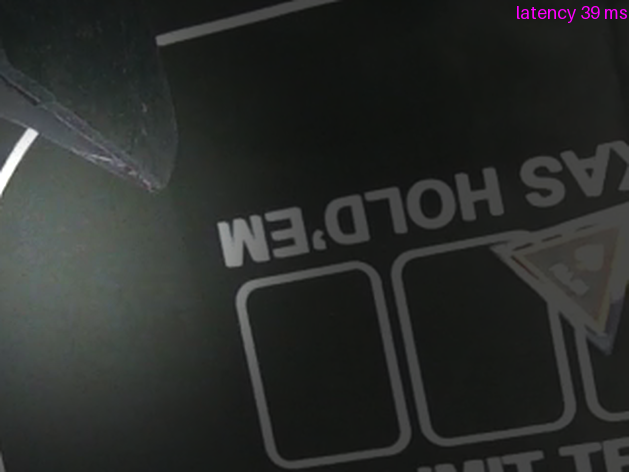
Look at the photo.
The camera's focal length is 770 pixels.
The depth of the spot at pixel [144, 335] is 0.397 metres.
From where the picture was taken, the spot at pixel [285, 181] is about 0.375 metres away.
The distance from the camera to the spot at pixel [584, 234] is 0.340 metres.
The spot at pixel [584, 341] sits 0.341 metres from the camera.
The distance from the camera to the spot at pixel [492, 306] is 0.352 metres.
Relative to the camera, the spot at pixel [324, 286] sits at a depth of 0.372 metres.
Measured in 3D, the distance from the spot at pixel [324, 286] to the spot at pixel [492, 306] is 0.081 metres.
